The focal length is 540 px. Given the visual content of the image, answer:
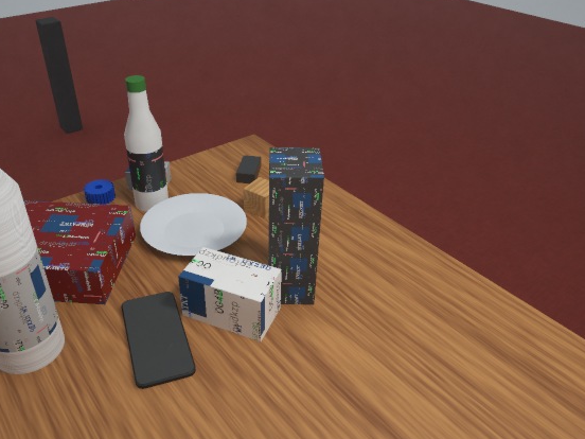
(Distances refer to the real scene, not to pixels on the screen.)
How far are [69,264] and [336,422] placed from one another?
0.407m

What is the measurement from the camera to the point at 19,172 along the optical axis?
8.151 feet

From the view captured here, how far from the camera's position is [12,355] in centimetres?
63.2

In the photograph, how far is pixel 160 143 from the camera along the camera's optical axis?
0.894m

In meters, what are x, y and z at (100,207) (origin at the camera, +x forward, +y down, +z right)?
(0.840, -0.019, -0.304)

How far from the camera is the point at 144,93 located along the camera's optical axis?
84.3cm

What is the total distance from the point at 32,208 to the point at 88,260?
6.93 inches

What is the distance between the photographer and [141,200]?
932 millimetres

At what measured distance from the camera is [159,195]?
93.4 cm

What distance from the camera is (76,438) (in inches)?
23.08

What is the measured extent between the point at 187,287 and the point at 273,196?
0.171 meters

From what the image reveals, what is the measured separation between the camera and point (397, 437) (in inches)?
23.99

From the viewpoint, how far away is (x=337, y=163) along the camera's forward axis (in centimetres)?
263.8

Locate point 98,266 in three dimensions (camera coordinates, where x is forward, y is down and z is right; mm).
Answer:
(726, 64, -265)

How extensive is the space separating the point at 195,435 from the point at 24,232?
291 mm

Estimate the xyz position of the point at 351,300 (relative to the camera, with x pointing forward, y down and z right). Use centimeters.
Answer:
(78.2, 11.5, 8.3)
